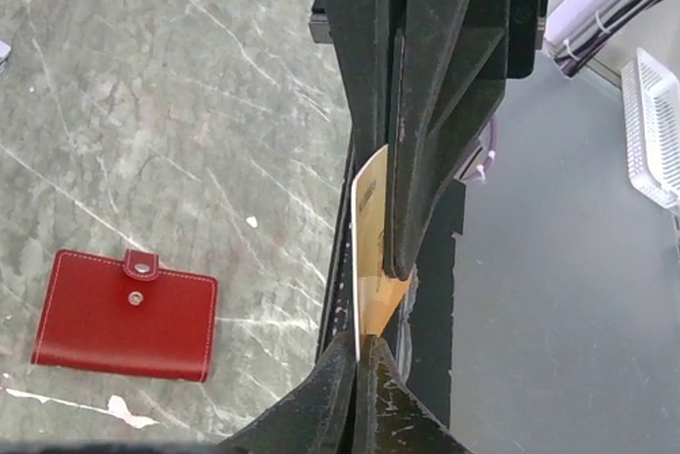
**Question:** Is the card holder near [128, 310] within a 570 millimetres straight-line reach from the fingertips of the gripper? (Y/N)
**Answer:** Y

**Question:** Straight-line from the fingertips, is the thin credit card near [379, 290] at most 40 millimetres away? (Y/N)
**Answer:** Y

